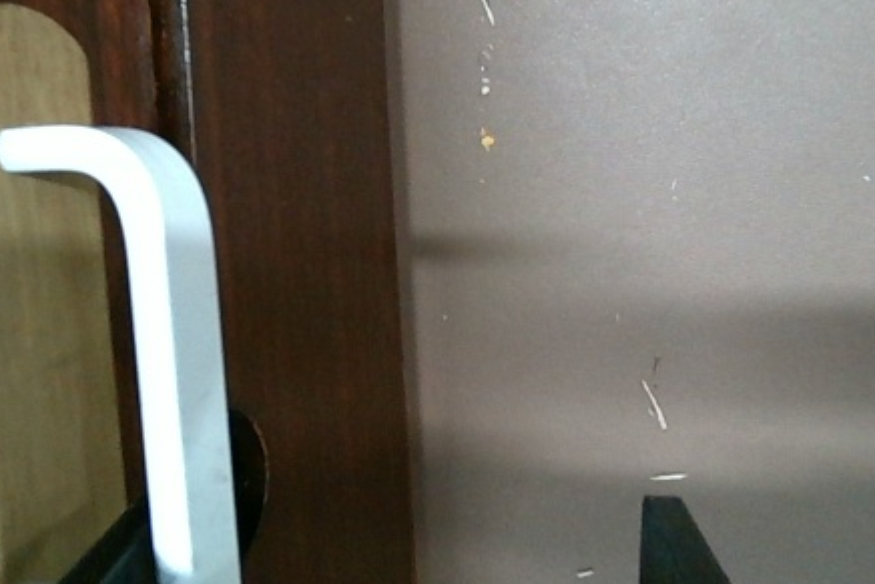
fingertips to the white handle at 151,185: 0.090 m.
